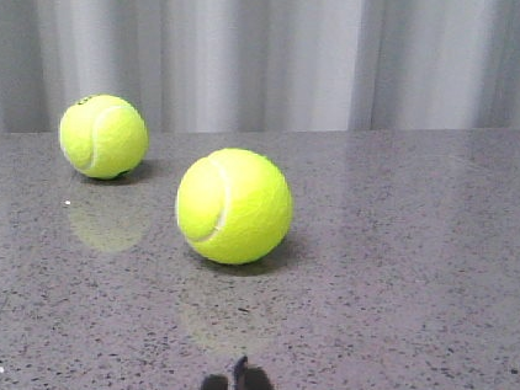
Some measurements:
Side to side, the width of the tennis ball is about 6.7 cm.
